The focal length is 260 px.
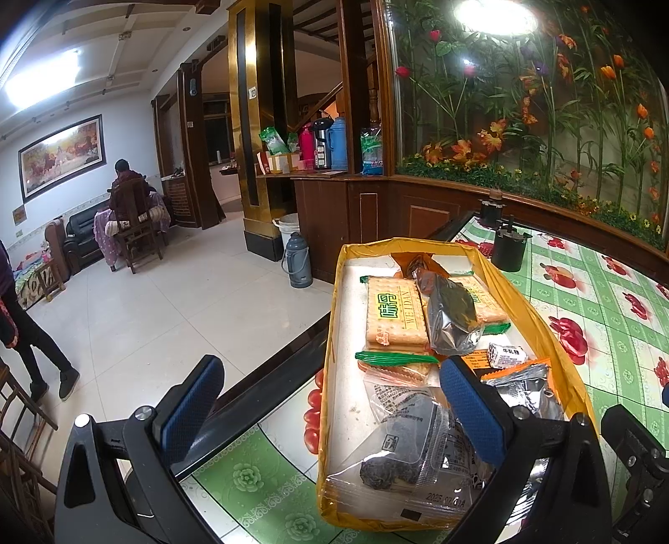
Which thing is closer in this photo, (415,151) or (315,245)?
(415,151)

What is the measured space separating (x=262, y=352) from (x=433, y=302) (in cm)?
120.4

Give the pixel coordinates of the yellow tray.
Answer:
[334,334]

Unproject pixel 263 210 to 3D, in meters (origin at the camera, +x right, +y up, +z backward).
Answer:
(-0.581, 0.595, -2.047)

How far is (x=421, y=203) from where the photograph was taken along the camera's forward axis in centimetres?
130.5

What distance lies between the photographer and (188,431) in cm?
6.5

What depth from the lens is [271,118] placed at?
170.7 cm

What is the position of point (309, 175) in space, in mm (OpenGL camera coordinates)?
(-144, 667, -1518)

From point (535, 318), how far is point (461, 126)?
127.6cm

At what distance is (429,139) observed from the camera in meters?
1.181

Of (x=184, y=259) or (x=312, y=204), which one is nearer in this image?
(x=312, y=204)

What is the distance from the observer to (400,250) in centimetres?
31.9

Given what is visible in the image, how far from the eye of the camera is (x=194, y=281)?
198.5 cm

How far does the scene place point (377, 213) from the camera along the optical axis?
1.470 metres

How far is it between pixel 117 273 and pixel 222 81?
3.448 meters

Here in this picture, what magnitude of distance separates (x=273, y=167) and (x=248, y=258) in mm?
903

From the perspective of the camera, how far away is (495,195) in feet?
1.650

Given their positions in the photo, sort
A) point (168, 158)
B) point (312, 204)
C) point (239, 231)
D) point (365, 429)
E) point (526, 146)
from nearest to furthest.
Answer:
point (365, 429) → point (526, 146) → point (312, 204) → point (239, 231) → point (168, 158)
